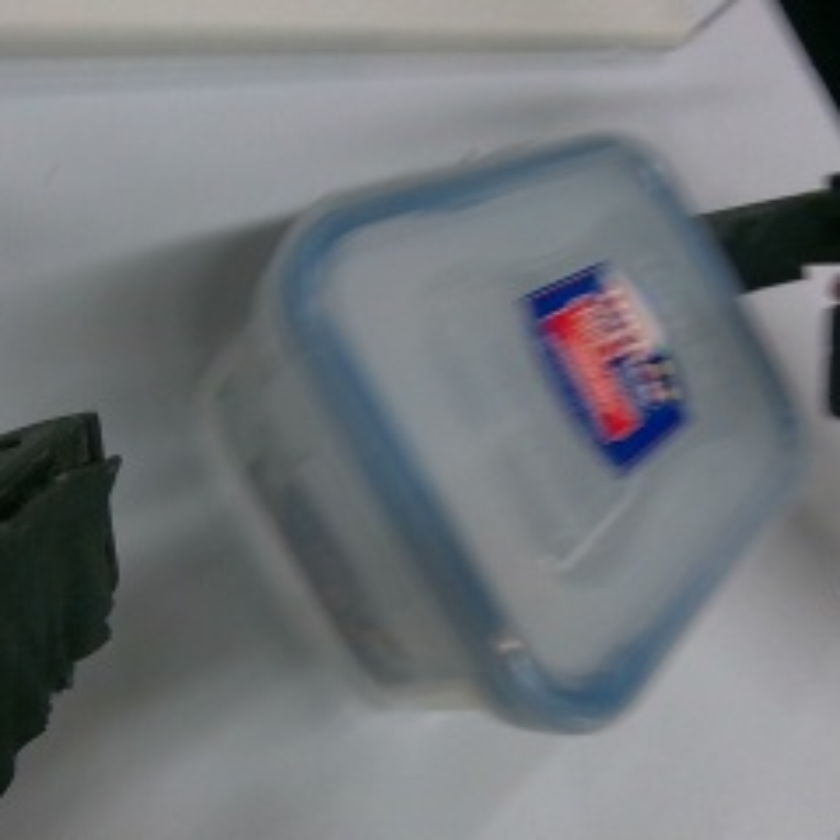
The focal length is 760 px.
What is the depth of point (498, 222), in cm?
14.2
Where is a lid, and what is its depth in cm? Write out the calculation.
Pixel: (519, 337)
Opposite edges: (436, 176), (685, 618)
Size in the image = √((685 − 436)² + (618 − 176)²) = 507 px
Real size ≈ 9.1 cm
Depth = focal length × real size / size in the image = 760 × 9.1 / 507 = 13.6 cm
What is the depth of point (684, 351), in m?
0.163
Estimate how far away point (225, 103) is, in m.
0.177
